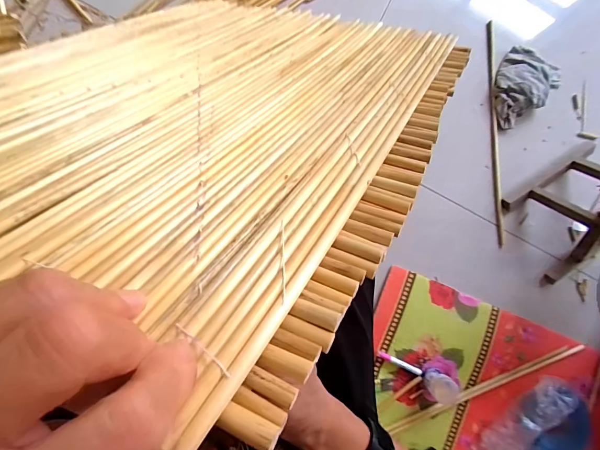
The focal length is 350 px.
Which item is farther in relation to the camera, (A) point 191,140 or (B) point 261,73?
(B) point 261,73

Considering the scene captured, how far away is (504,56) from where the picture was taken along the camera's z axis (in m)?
0.792

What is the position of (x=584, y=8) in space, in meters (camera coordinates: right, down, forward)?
(0.674, -0.514, 0.825)

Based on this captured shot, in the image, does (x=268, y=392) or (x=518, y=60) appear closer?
(x=268, y=392)

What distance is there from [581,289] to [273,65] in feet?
2.824

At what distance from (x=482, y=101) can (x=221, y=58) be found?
65.2 cm

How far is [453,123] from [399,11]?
0.288 meters

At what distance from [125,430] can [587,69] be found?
1098 millimetres

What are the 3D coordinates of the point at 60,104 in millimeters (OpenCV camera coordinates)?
(-206, -104, 301)

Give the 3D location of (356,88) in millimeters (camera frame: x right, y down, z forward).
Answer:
(54, -132, 337)

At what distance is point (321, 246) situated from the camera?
0.605 ft

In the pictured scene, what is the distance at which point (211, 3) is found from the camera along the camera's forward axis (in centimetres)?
55.8

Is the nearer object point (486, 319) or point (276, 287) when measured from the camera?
point (276, 287)

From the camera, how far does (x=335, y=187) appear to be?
0.731 feet

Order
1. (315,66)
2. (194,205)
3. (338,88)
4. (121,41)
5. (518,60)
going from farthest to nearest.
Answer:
(518,60) > (121,41) > (315,66) > (338,88) > (194,205)

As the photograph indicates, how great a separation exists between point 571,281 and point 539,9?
632 mm

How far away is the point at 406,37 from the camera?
1.476 feet

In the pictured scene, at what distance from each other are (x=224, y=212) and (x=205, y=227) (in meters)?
0.016

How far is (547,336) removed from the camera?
2.505ft

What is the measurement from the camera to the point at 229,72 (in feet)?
1.201

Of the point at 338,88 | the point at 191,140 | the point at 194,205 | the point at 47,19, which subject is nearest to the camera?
the point at 194,205

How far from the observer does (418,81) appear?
34.9cm

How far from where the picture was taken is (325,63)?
0.387 m
